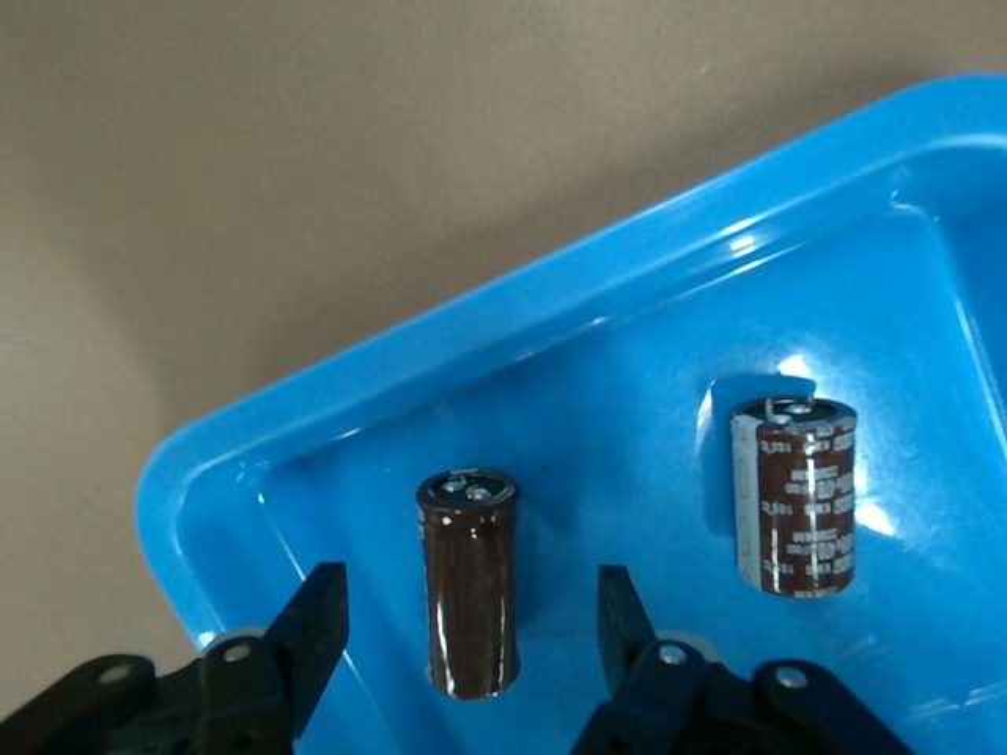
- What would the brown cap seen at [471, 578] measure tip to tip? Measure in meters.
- About 0.067 m.
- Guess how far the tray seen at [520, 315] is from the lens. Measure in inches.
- Estimated at 5.7 in.
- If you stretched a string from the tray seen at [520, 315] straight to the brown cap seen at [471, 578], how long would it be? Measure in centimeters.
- Best guess: 7.5 cm.
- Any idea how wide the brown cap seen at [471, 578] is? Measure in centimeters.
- It's about 2.5 cm across.
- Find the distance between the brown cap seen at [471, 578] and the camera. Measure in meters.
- I'd say 0.168 m.
